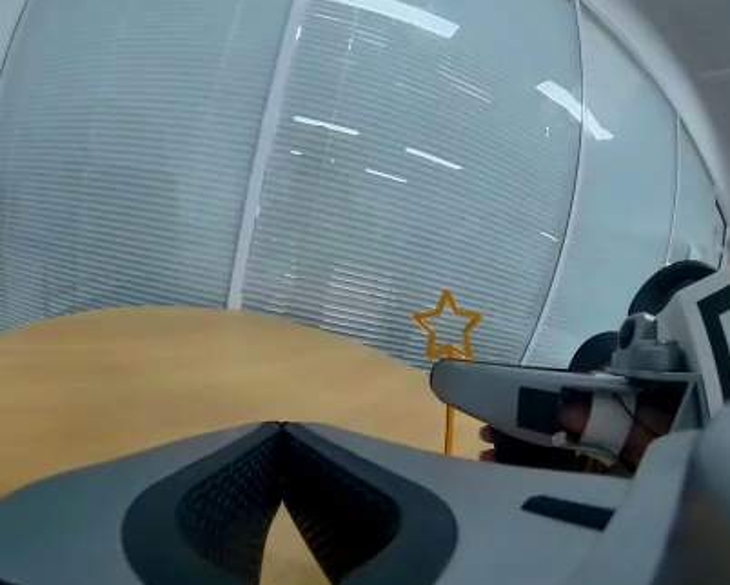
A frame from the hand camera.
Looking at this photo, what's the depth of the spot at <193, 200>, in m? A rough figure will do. 0.63 m.
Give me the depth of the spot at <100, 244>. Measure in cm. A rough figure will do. 57 cm.
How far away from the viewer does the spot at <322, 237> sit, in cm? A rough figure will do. 77 cm.
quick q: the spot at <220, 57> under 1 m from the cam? Yes.
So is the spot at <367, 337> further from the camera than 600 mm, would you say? Yes.
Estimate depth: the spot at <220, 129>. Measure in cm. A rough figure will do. 61 cm.
